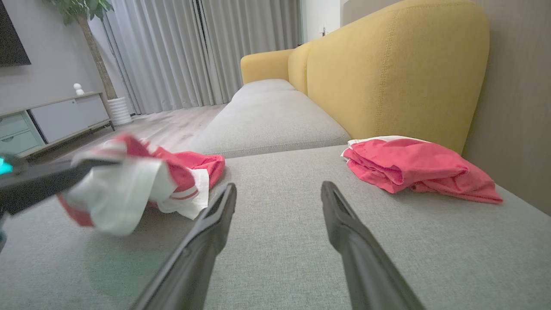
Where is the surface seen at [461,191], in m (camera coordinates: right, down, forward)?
(0.232, 0.024, 0.258)

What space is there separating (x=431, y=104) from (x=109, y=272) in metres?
0.733

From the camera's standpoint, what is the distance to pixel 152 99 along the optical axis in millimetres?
3511

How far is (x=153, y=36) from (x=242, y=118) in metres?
3.398

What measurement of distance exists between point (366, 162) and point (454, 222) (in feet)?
0.445

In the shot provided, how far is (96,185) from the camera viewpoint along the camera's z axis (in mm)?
168

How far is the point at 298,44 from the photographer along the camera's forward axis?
10.676 feet

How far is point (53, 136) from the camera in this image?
1870 mm

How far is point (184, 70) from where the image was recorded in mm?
3353

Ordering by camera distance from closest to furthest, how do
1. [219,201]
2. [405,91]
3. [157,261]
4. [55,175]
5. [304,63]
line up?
[219,201], [55,175], [157,261], [405,91], [304,63]

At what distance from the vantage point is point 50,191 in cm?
14.9

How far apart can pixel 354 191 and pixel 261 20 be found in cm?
361.8

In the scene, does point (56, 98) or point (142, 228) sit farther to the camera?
point (56, 98)

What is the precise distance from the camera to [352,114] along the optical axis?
693 mm

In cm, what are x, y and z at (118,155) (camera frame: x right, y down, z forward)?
(-13.7, -1.4, 18.2)

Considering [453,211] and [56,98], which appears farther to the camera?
[56,98]

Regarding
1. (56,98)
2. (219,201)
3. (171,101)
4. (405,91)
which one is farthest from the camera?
(171,101)

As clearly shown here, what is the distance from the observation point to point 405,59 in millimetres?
504

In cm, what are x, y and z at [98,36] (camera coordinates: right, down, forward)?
(-255.6, -195.9, 292.9)

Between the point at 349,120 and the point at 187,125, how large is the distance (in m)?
2.166

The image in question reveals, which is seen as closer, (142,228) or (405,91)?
(142,228)

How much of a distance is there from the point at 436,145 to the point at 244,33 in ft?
11.758

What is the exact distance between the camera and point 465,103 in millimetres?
549
